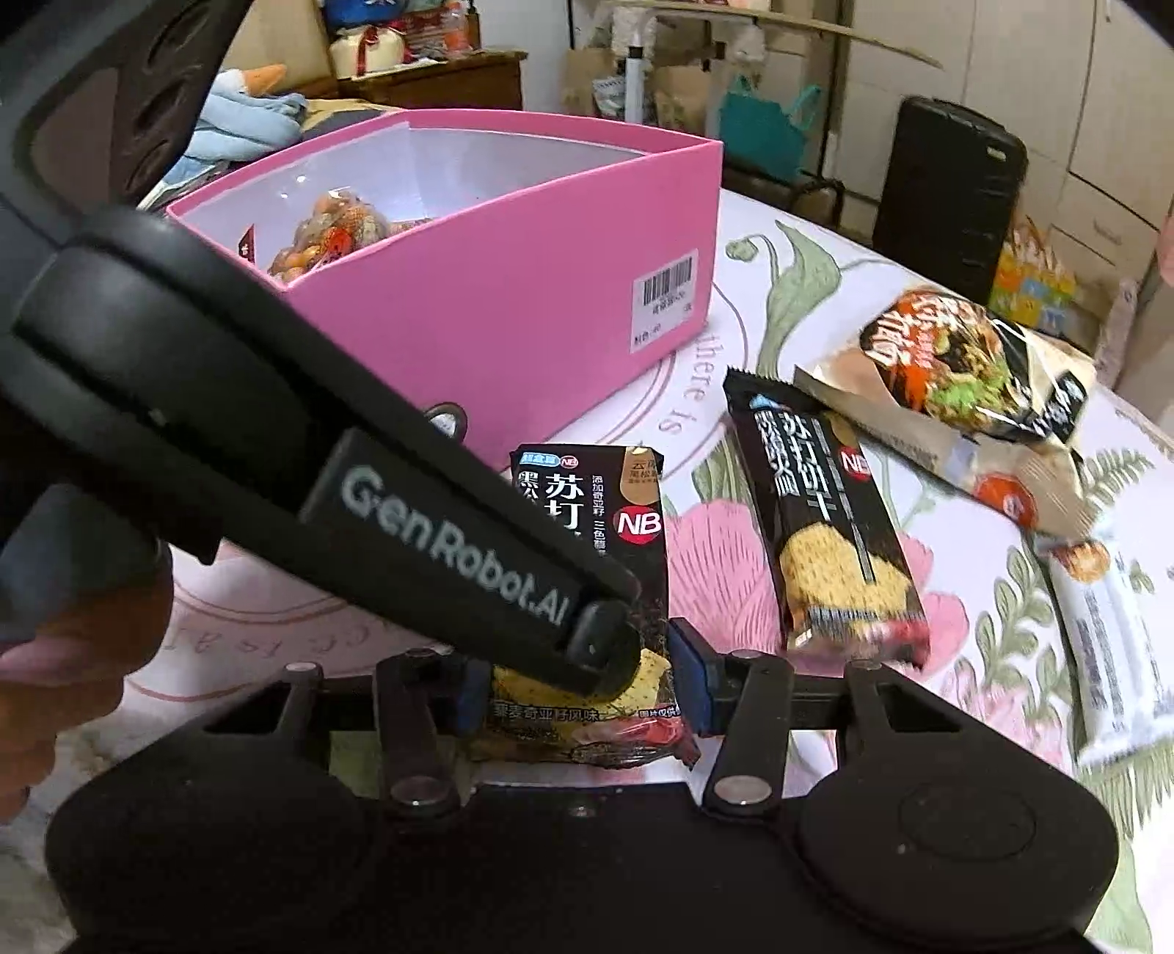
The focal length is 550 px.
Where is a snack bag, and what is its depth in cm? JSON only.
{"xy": [845, 588], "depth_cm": 17.6}
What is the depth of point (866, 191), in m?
1.258
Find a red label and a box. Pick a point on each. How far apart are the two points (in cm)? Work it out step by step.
Red label: at (637, 525), depth ≈ 18.1 cm
Box: at (560, 269), depth ≈ 17.5 cm
Difference across the image ≈ 9.1 cm
Depth difference = 18.1 - 17.5 = 0.6 cm
Distance = √(difference across the image² + depth difference²) = √(9.1² + 0.6²) = 9.1 cm
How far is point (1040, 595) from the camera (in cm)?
17.8
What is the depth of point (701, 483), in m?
0.228
